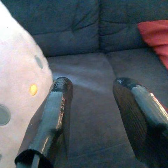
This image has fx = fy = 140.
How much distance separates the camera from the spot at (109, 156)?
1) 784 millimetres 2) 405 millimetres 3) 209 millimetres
2
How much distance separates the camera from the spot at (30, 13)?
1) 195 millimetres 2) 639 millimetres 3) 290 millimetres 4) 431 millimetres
2
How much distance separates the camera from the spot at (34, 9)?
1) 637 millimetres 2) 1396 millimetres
1
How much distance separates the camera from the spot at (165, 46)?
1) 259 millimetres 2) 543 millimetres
2
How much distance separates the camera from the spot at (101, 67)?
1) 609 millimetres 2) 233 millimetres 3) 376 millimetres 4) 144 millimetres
1
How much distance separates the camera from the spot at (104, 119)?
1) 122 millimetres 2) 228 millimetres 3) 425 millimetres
3
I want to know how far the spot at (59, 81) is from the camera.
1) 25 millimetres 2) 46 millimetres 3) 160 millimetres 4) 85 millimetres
4
